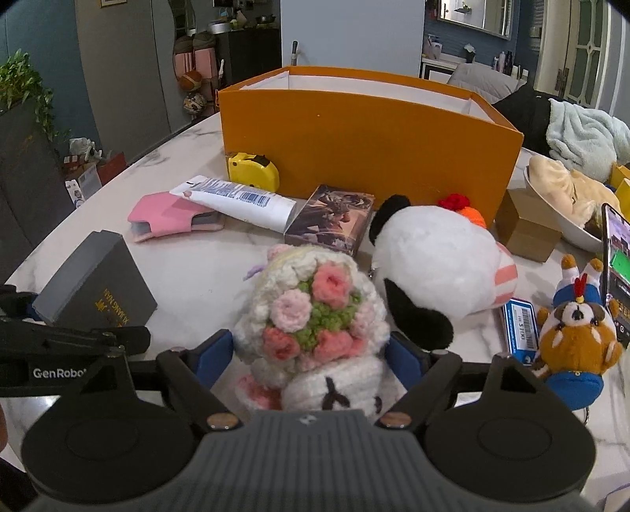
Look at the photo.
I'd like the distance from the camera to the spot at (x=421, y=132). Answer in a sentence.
The depth is 22.4 cm.
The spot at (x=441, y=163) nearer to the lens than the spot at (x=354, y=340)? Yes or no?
No
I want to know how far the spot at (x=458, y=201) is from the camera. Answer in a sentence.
That's 23.4 cm.
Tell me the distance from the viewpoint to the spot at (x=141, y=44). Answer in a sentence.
That's 157.7 cm.
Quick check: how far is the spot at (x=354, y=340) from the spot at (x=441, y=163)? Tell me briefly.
Straight line: 19.9 cm.
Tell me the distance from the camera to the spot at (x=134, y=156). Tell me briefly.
Estimated at 199.7 cm.
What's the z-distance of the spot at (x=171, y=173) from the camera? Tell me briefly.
Roughly 37.1 cm from the viewpoint.
